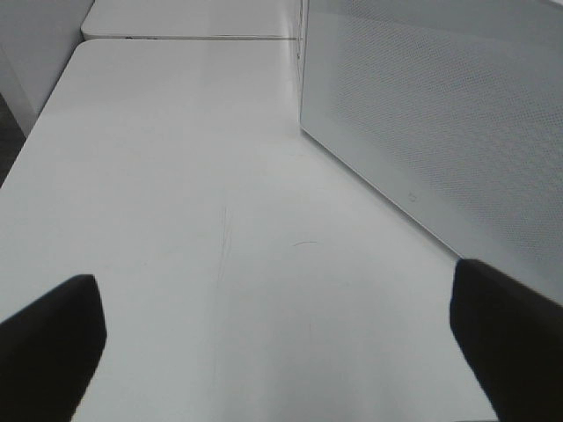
Say the depth of point <86, 104>. Measure in inches.
23.6 in

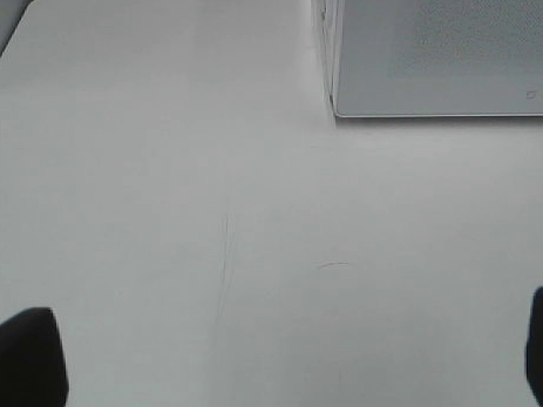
Say the depth of point <149, 73>. Measure in inches.
24.2 in

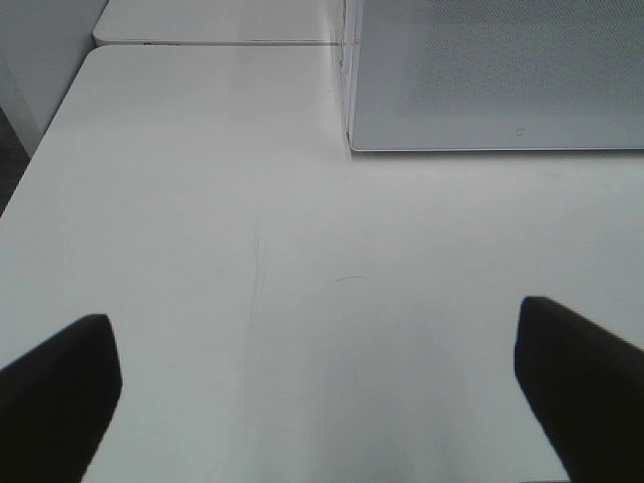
Say the depth of point <158, 89>. Measure in inches.
25.3 in

